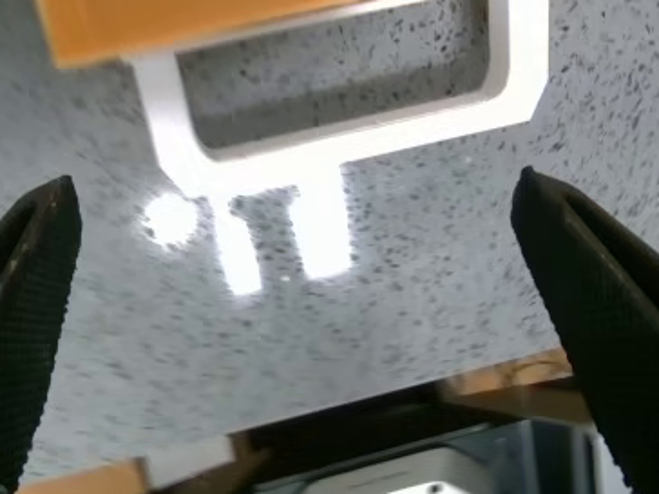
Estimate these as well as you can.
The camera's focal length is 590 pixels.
Operator: Tell which is farther away: the spot at pixel (498, 257) or the handle seen at (348, 140).
Robot: The spot at pixel (498, 257).
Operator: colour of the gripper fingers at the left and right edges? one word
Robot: Black
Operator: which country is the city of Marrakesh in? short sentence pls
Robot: Marrakesh is in Morocco.
Operator: Quick one: depth of the spot at pixel (426, 73)?
Robot: 25 cm.
Operator: Report the depth value at the spot at pixel (525, 22).
Robot: 21 cm.
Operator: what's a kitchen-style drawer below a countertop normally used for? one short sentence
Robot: It's normally used for storing things like utensils and small tools.
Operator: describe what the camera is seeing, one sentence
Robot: Two dark gripper fingers frame a shiny speckled surface with an orange object and a white loop-shaped piece at the top, and some blurry items below the surface's edge.
